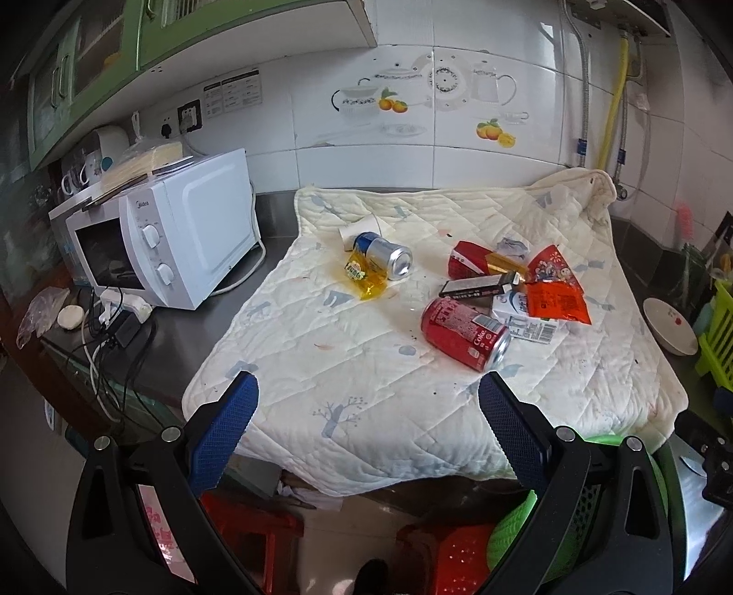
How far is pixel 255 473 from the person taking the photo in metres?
0.660

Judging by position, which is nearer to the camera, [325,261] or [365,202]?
[325,261]

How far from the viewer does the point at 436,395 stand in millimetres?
314

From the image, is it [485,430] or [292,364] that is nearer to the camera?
[485,430]

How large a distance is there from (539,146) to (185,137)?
925 mm

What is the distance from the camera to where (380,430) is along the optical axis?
11.11 inches

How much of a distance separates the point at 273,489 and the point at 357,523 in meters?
0.311

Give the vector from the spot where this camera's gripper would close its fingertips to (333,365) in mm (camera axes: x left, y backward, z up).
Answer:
(46, -226, -56)

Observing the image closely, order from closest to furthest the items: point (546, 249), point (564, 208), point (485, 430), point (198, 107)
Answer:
point (485, 430), point (546, 249), point (564, 208), point (198, 107)

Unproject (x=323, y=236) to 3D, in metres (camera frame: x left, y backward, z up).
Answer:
(0.109, -0.662, 0.141)

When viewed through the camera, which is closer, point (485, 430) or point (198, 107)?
point (485, 430)

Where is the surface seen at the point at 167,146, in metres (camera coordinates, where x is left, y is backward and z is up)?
(0.456, -0.450, 0.338)

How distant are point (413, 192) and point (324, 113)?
280mm

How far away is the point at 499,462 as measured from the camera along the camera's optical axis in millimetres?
276

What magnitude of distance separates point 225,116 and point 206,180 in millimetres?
279

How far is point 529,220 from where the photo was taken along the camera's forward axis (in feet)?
1.772

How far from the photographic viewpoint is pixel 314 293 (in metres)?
0.483

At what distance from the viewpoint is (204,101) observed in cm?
51.3

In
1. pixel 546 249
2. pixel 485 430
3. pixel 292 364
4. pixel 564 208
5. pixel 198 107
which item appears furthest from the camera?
pixel 198 107

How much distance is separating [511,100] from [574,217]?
0.301 m

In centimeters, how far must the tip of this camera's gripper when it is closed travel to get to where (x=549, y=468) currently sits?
9.1

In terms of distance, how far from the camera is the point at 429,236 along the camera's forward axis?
62.5cm

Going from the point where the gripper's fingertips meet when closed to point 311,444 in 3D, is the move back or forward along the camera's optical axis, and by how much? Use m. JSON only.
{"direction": "forward", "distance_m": 0.153}

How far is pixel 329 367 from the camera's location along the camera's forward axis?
354 mm

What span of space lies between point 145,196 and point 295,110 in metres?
0.399

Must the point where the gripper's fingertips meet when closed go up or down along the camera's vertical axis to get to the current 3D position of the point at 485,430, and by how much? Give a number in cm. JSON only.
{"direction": "down", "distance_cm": 11.6}

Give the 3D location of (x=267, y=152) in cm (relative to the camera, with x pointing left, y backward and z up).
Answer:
(25.1, -60.5, 35.6)
